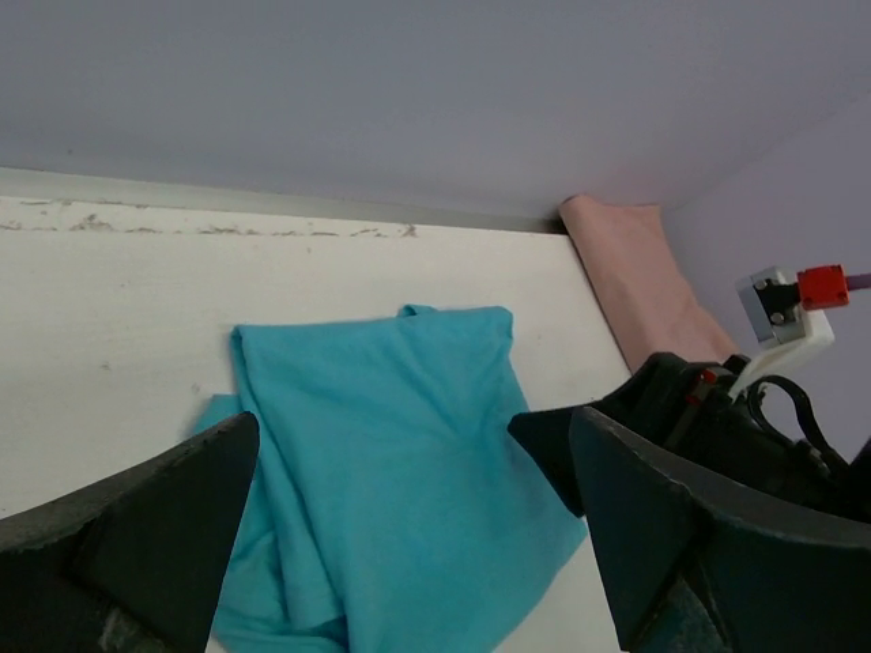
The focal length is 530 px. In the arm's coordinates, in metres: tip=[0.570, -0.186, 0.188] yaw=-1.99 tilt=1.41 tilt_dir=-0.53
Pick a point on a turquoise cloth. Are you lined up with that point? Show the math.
Turquoise cloth: at (403, 529)
Spot straight below the gripper: (233, 514)
Offset right in the image ≈ 0.099 m
Offset up in the image ≈ 0.004 m
Image right, in the arm's axes = (cos(yaw), sin(yaw)) = (cos(-1.99), sin(-1.99)) = (-0.407, -0.913)
Image up, in the arm's axes = (-sin(yaw), cos(yaw)) = (0.913, -0.407)
Move = offset right × image right + offset up × image up = 0.099 × (-0.407, -0.913) + 0.004 × (0.913, -0.407) = (-0.037, -0.092) m
Target = tip + move = (0.570, -0.186) + (-0.037, -0.092) = (0.533, -0.278) m
Distance to move = √((-0.037)² + (-0.092)²) = 0.099 m
Lined up (within 0.02 m)? 0.099 ≥ 0.02, so no
